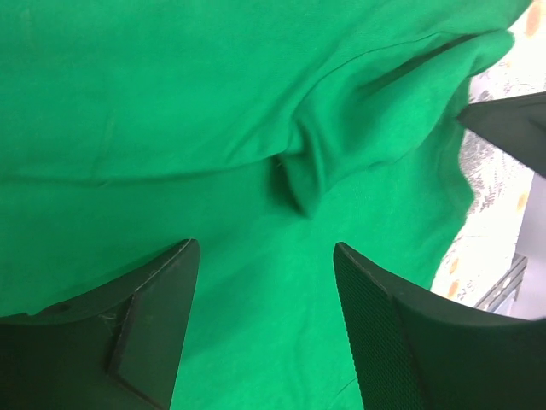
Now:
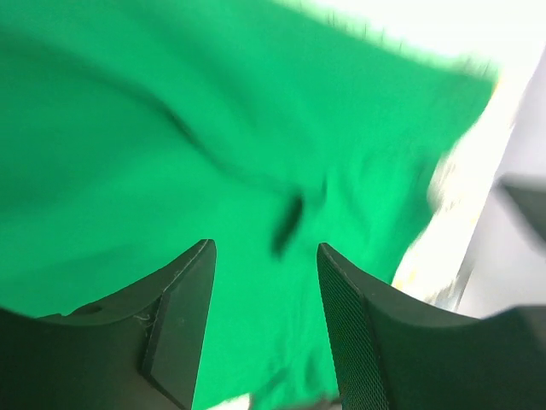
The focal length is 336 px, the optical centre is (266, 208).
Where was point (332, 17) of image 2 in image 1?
out of view
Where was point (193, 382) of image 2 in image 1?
on the gripper
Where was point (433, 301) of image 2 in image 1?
[484, 299]
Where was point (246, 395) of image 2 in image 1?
out of view
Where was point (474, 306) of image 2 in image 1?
[537, 292]
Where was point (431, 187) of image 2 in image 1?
[460, 164]
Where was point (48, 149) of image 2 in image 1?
out of view
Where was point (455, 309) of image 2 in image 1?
[512, 298]
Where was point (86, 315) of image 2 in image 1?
on the gripper
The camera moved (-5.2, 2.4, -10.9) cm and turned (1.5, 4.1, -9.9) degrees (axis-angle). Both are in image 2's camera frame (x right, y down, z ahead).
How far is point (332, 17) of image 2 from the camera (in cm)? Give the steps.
Same point in image 1: out of view, so can't triangulate
Depth by eye ≈ 22.9 cm
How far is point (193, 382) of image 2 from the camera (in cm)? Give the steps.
Same point in image 1: it moves with the camera, so can't triangulate
Depth by eye ≈ 11.2 cm
